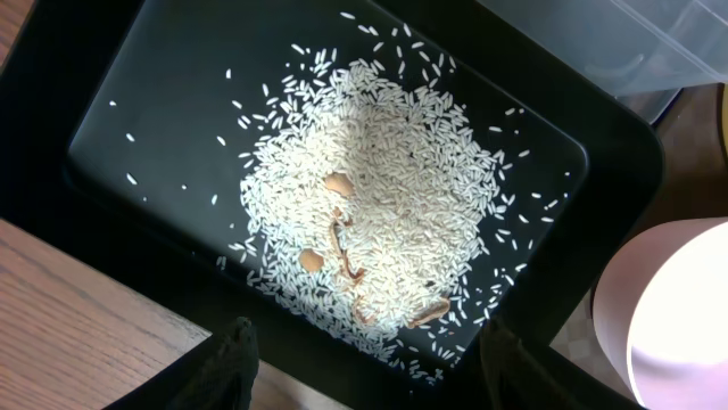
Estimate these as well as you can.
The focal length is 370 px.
In the eye-in-hand camera, how far vertically is the black tray near (47,87) from the gripper's approach line, in metres?

up 0.047 metres

How far is the black tray near (47,87) laterally from where the fingertips are, in metres?

left 0.146 metres

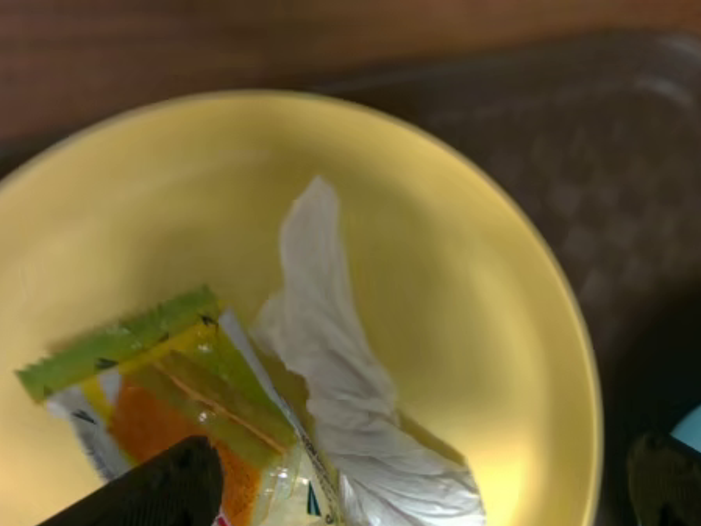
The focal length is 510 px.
In the eye-in-hand camera, how far vertically is the dark brown serving tray near (614,124) from the gripper's approach line, in metres?

up 0.041 metres

How far is the dark brown serving tray near (614,124) laterally from where the fingertips are, in metres?

right 0.074 metres

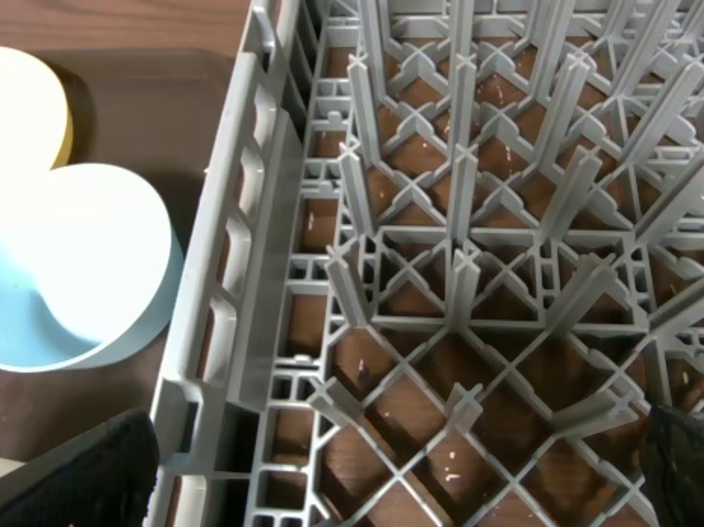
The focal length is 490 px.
How far is the light blue bowl near (65,273) laterally from where the fingertips are, in metres?

left 0.197 metres

